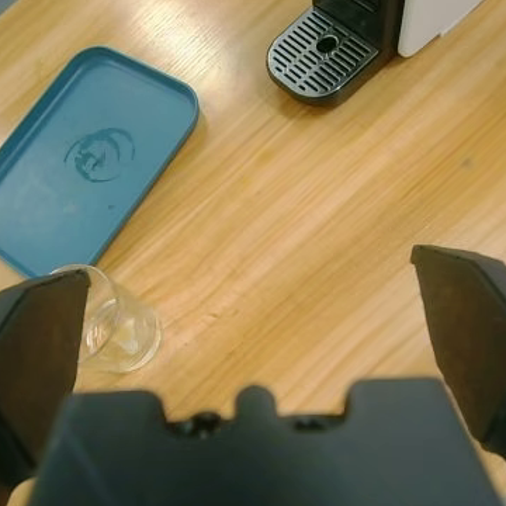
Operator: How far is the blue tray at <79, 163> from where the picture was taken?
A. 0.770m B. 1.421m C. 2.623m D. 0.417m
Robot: D.
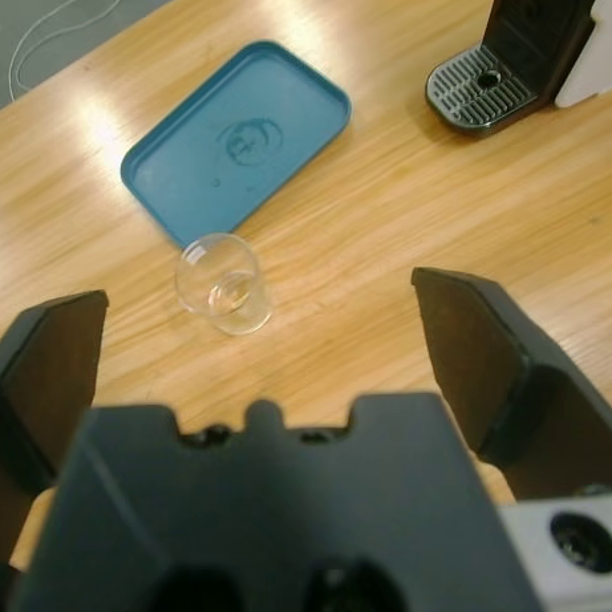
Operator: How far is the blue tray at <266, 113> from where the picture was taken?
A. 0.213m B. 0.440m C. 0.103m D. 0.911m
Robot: B.
